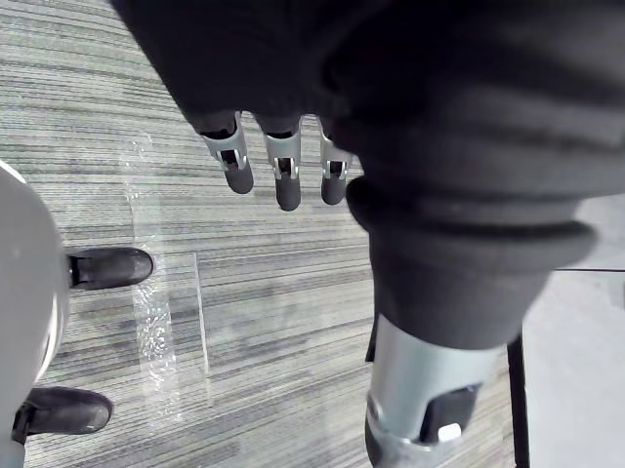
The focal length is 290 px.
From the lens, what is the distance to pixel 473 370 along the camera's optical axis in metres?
0.06

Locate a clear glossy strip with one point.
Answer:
[157, 321]

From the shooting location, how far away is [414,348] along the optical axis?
0.208 ft

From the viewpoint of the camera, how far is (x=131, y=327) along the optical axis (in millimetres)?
510

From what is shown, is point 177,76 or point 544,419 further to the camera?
point 544,419

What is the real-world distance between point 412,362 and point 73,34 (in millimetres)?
695

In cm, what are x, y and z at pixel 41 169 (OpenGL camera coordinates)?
(-43.4, 11.7, -45.6)

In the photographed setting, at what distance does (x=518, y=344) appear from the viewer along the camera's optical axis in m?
1.03

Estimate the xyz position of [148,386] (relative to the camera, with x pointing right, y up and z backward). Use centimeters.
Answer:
(-30.4, -25.1, -52.2)

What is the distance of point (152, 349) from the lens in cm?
52.5

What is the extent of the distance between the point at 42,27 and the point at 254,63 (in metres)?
0.65

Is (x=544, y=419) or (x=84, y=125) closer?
(x=84, y=125)

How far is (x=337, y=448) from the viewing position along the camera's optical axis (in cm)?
70.9

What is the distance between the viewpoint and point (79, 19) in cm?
47.8

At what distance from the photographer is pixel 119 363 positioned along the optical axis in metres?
0.50

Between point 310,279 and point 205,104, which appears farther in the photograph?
point 310,279

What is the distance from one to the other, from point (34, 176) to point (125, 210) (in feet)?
0.42

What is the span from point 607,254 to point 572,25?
107.3 centimetres
